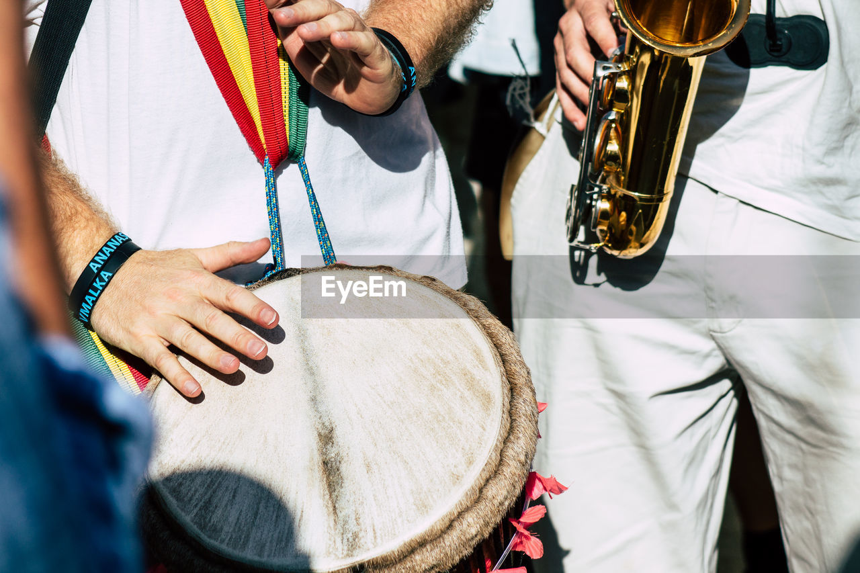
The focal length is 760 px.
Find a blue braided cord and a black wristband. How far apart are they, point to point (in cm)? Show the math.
Blue braided cord: pixel (273, 219), depth ≈ 73.3 cm
Black wristband: pixel (99, 275), depth ≈ 64.3 cm
Gap in the image plane ≈ 14.1 cm
Depth gap = 73.3 - 64.3 = 9.0 cm
Straight-line distance = √(gap in the image plane² + depth gap²) = √(14.1² + 9.0²) = 16.7 cm
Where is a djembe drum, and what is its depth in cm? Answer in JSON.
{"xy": [346, 437], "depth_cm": 57.5}
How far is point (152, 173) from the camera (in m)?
0.703
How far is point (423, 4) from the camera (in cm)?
84.4
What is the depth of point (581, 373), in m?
0.947
